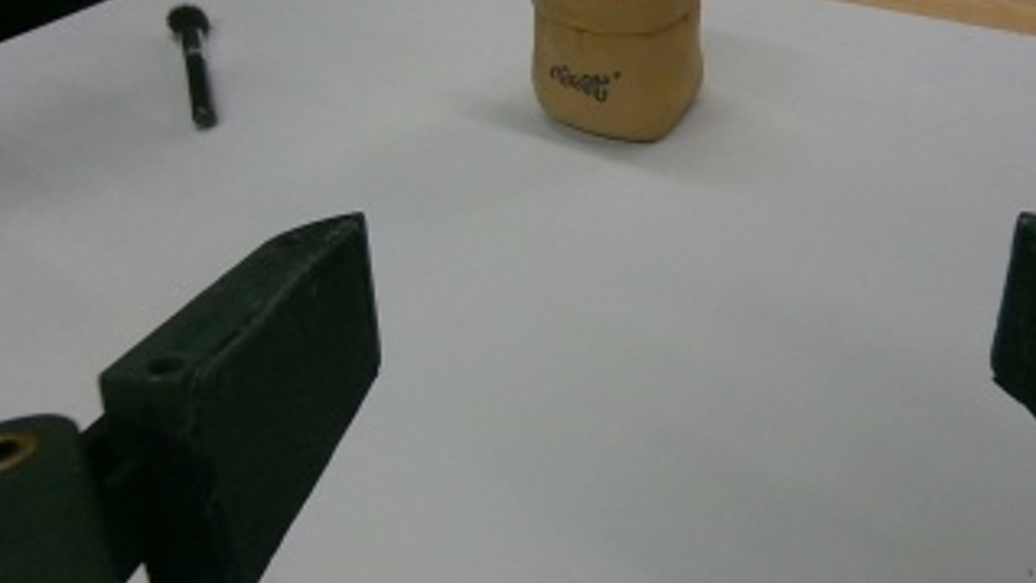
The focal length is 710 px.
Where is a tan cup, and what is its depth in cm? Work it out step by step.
Pixel: (614, 56)
Endpoints: (535, 37), (698, 37)
Size in the image = 698 - 535 = 163 px
Physical size ~ 7.5 cm
Distance from the camera = focal length * physical size / size in the image = 710 * 7.5 / 163 = 32.7 cm
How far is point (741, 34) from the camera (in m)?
0.415
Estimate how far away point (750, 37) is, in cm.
41.2
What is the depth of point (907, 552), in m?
0.189
